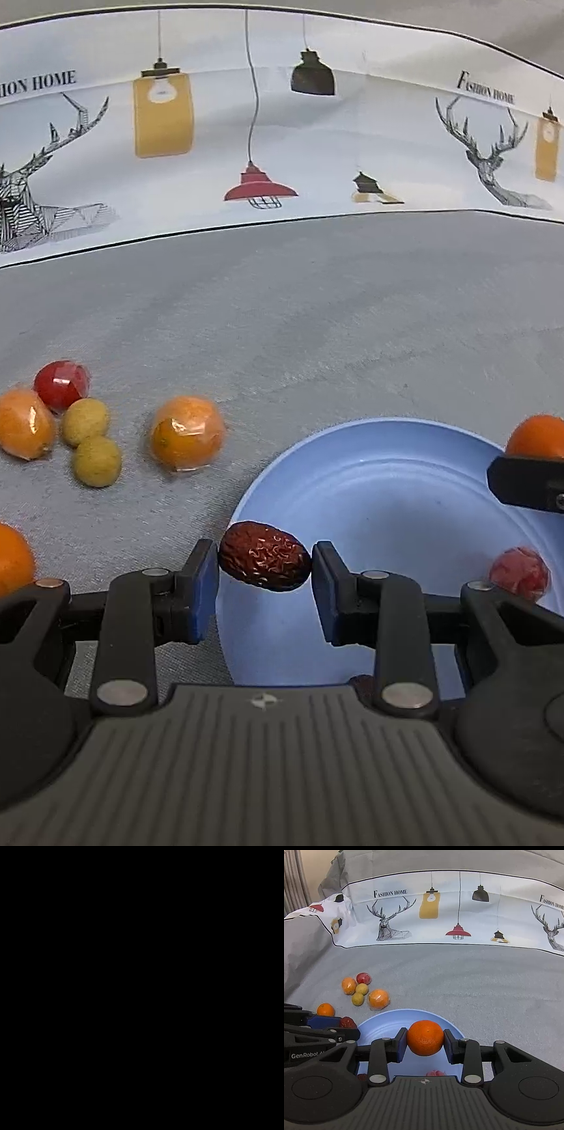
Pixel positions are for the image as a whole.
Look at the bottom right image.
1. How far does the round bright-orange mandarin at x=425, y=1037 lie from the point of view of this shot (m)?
0.123 m
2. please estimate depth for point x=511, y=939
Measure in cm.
45.1 cm
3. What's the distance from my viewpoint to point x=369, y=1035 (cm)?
25.0 cm
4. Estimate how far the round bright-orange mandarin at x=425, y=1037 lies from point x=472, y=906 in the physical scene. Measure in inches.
19.2 in
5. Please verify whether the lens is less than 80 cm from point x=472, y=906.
yes
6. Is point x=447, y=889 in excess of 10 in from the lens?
yes
